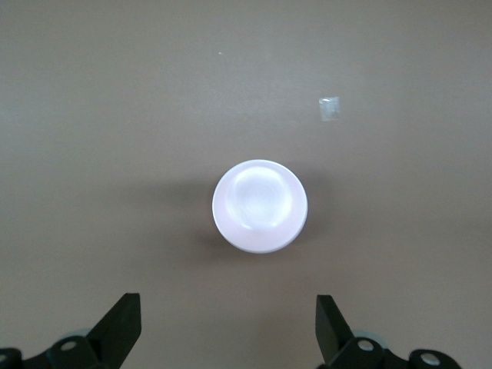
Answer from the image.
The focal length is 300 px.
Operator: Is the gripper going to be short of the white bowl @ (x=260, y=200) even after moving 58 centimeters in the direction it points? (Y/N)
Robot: N.
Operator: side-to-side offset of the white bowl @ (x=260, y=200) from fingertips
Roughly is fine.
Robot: Right by 3 centimeters.
